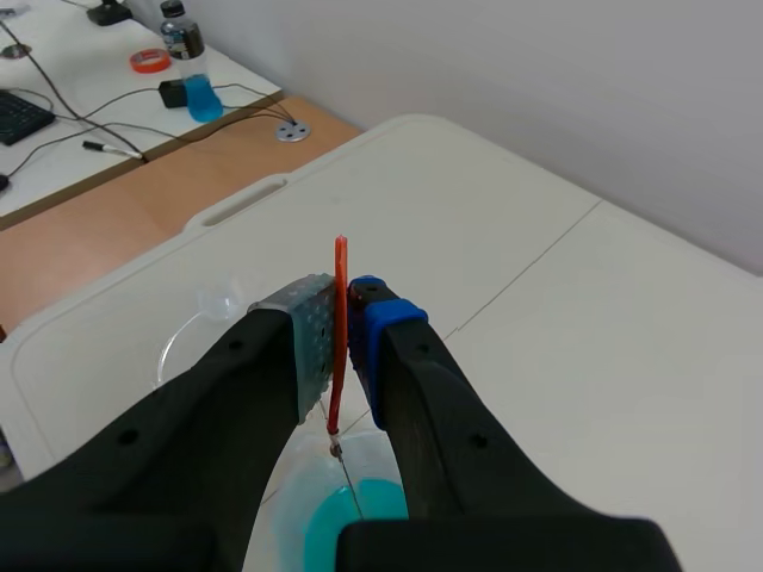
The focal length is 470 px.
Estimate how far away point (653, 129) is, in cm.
54.6
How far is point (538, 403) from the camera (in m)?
0.357
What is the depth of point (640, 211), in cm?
61.8
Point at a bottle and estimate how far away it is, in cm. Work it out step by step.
Location: (181, 32)
Edges: (176, 65), (204, 55)
Size in the image = sqrt((204 - 176)^2 + (65 - 55)^2) = 30 px
Real size: about 5.8 cm
Distance from the camera = focal length * real size / size in the image = 470 * 5.8 / 30 = 90.9 cm
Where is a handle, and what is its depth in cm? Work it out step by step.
Location: (229, 207)
Edges: (184, 230), (286, 177)
Size in the image = sqrt((286 - 184)^2 + (230 - 177)^2) = 115 px
Real size: about 12.7 cm
Distance from the camera = focal length * real size / size in the image = 470 * 12.7 / 115 = 51.9 cm
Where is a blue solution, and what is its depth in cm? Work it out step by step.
Location: (205, 107)
Edges: (187, 103), (215, 94)
Size in the image = sqrt((215 - 187)^2 + (103 - 94)^2) = 29 px
Real size: about 5.9 cm
Distance from the camera = focal length * real size / size in the image = 470 * 5.9 / 29 = 95.6 cm
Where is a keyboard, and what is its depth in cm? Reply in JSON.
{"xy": [22, 118], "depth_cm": 94.4}
